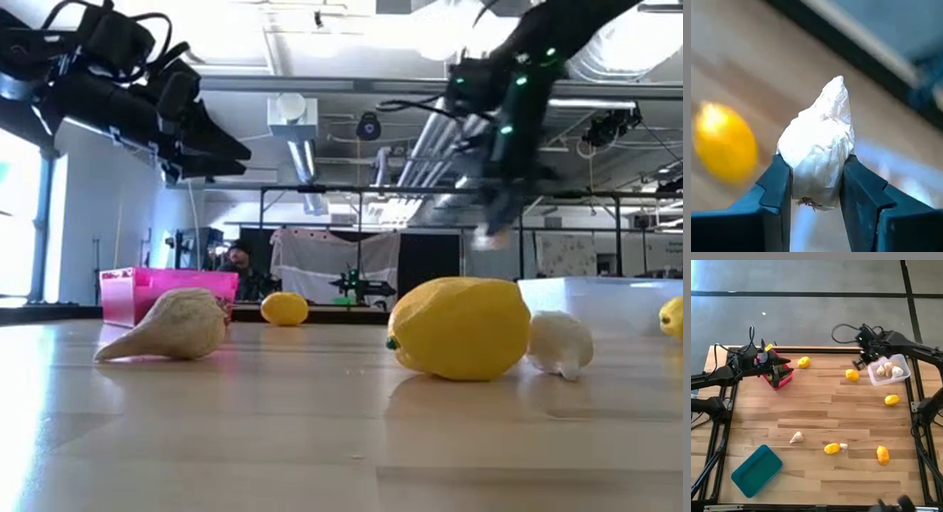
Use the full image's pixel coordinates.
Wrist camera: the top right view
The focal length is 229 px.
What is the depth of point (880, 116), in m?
0.25
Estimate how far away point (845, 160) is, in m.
0.10
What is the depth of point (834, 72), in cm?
24.5
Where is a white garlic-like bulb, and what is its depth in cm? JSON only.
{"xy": [817, 151], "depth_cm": 9.1}
